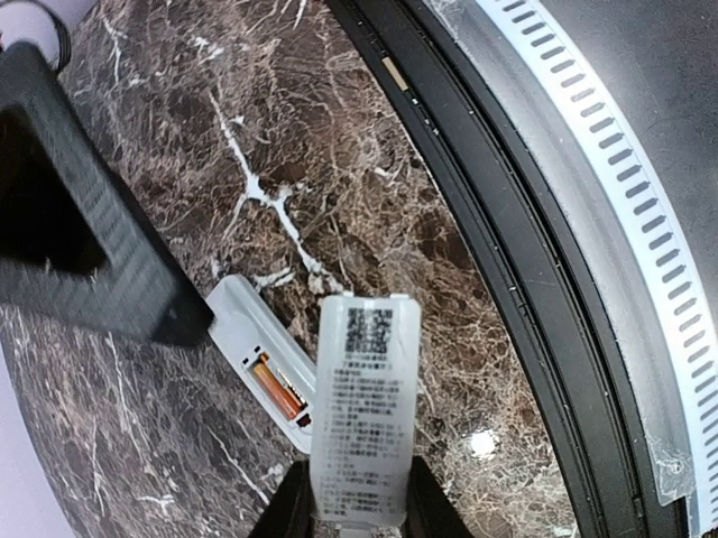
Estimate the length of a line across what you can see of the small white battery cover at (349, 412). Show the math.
True size: about 2.3 cm
Edges: (314, 410), (413, 417)
Size in pixels = sqrt((413 - 314)^2 + (417 - 410)^2) = 99 px
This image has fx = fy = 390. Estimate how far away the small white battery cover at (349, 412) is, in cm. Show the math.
Depth = focal length * true size / size in pixels = 390 * 2.3 / 99 = 9.1 cm
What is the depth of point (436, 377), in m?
0.23
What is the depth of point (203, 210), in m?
0.28
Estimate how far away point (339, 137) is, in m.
0.24
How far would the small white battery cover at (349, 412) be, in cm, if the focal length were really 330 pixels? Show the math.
Depth = focal length * true size / size in pixels = 330 * 2.3 / 99 = 7.7 cm
